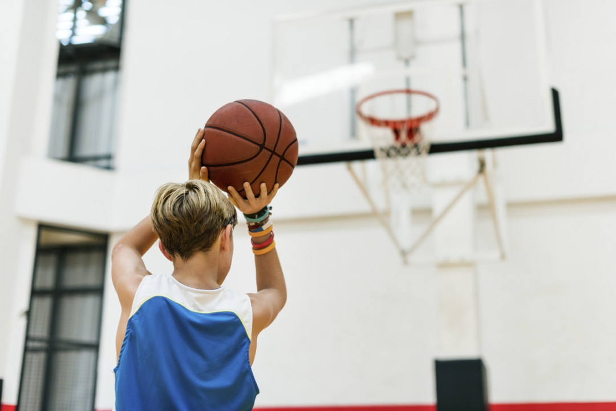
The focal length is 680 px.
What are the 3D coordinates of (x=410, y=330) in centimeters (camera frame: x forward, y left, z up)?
(622, -94, -114)

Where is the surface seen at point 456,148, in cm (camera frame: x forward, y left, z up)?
(443, -97, 37)

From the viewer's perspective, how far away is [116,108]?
763 cm

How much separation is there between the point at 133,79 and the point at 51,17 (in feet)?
3.42

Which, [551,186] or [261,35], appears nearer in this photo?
[551,186]

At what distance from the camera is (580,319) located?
5.82 meters

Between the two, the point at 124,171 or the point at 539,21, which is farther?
the point at 124,171

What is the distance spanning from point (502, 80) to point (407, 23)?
0.86 meters

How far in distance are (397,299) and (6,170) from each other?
3870mm

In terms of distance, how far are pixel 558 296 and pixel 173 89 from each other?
446cm

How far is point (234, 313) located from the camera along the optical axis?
158 centimetres

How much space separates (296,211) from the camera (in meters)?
6.79

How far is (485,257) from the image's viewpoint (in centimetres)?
526

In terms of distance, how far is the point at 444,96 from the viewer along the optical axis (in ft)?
19.2

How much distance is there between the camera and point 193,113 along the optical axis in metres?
7.32

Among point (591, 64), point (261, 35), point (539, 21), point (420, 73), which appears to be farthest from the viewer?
point (261, 35)

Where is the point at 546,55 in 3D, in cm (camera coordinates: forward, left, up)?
(435, -153, 96)

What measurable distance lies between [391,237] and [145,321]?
4.15 metres

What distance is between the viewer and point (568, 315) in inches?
231

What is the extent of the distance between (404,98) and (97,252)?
150 inches

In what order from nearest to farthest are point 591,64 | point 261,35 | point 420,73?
point 420,73, point 591,64, point 261,35

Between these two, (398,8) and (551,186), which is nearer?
(398,8)

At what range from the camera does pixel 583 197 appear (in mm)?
6074
